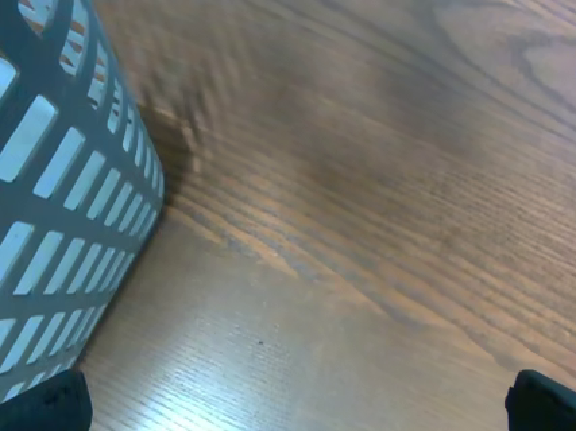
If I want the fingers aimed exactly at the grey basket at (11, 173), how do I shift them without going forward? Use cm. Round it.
8 centimetres left and 4 centimetres up should do it.
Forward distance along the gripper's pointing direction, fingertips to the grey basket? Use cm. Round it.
Roughly 5 centimetres ahead of the tips.
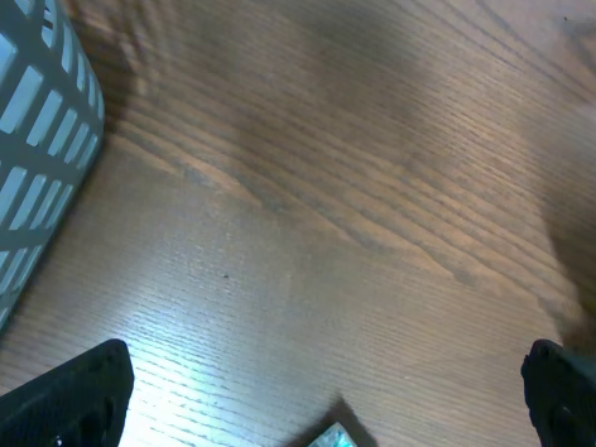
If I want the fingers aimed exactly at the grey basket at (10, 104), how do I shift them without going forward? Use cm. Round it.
10 centimetres left and 5 centimetres up should do it.
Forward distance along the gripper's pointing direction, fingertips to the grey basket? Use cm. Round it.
Roughly 7 centimetres ahead of the tips.
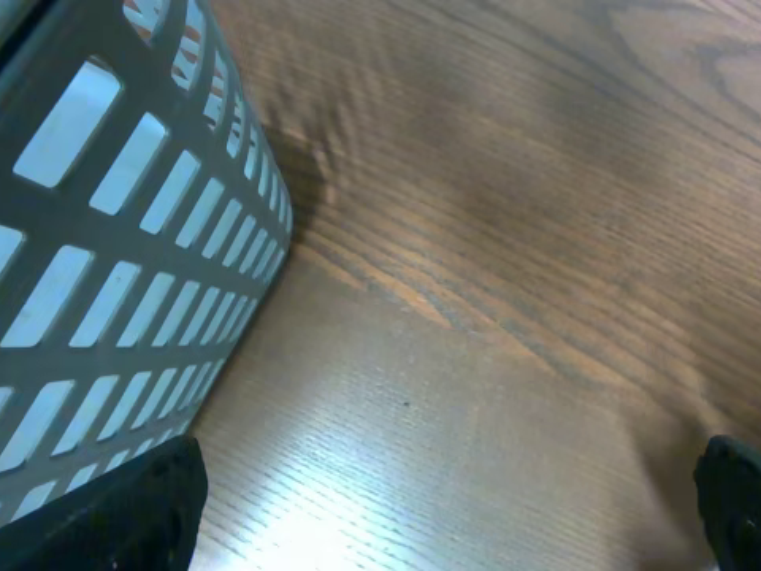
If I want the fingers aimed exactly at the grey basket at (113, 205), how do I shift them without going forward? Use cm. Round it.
8 centimetres left and 4 centimetres up should do it.
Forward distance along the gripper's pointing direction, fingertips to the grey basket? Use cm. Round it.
Roughly 5 centimetres ahead of the tips.
